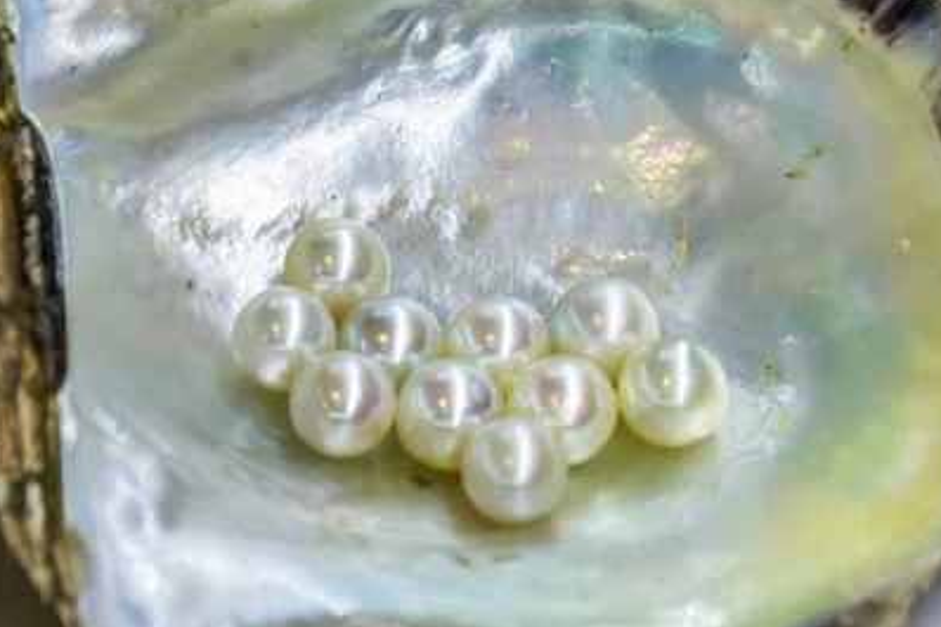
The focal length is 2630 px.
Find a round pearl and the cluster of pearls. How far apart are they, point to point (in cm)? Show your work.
Round pearl: at (568, 403), depth ≈ 19.3 cm
Cluster of pearls: at (471, 375), depth ≈ 19.3 cm
Offset in the image plane ≈ 0.7 cm
Depth offset = 19.3 - 19.3 = 0.0 cm
Distance = √(offset in the image plane² + depth offset²) = √(0.7² + 0.0²) = 0.7 cm
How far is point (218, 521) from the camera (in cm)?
18.5
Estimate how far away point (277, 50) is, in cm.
20.6
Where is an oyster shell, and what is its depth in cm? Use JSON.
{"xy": [530, 185], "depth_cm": 20.9}
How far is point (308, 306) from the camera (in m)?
0.195
